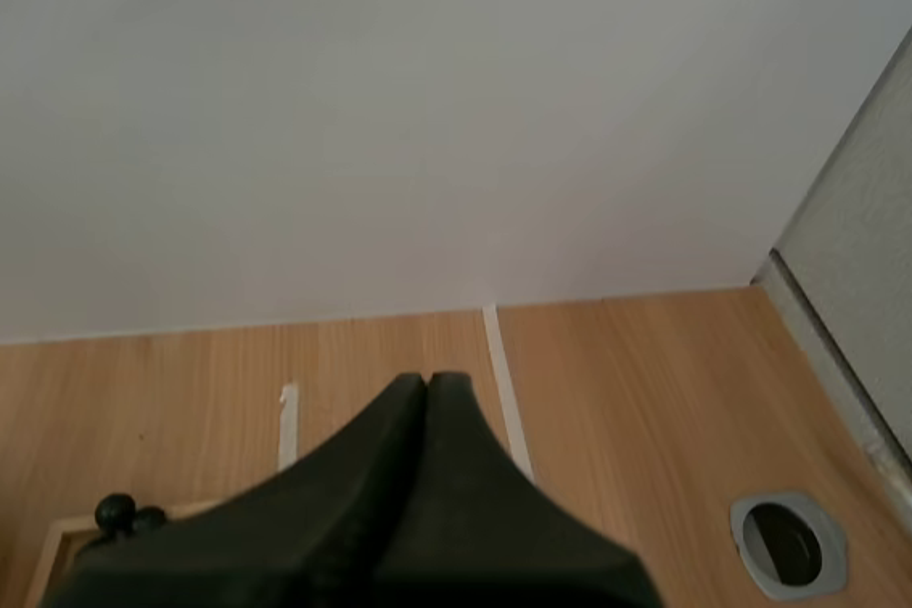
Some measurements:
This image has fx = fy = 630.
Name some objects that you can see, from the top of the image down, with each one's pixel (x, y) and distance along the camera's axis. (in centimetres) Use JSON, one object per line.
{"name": "black round knob", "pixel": [115, 513], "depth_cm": 35.7}
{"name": "black round knob", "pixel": [147, 518], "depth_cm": 35.8}
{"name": "wooden tray", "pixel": [65, 538], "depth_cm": 36.6}

